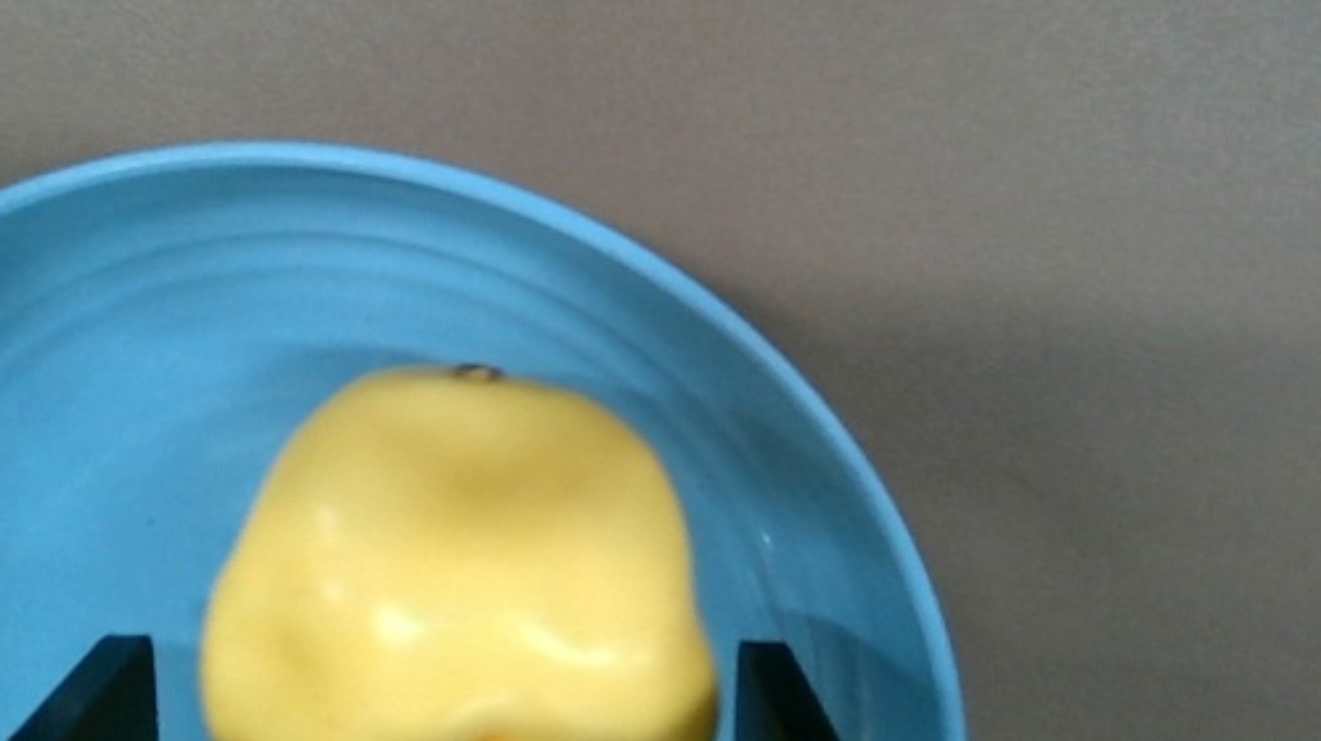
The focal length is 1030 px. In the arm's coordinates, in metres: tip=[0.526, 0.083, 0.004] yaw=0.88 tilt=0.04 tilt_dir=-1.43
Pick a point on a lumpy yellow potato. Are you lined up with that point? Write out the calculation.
Lumpy yellow potato: at (461, 649)
Where the gripper would land: (455, 667)
Offset right in the image ≈ 0.004 m
Offset up in the image ≈ 0.019 m
Image right, in the arm's axes = (cos(yaw), sin(yaw)) = (cos(0.88), sin(0.88)) = (0.637, 0.771)
Image up, in the arm's axes = (-sin(yaw), cos(yaw)) = (-0.771, 0.637)
Move = offset right × image right + offset up × image up = 0.004 × (0.637, 0.771) + 0.019 × (-0.771, 0.637) = (-0.012, 0.015) m
Target = tip + move = (0.526, 0.083) + (-0.012, 0.015) = (0.514, 0.098) m
Distance to move = √((-0.012)² + 0.015²) = 0.019 m
Lined up (within 0.02 m)? 0.019 < 0.02, so yes
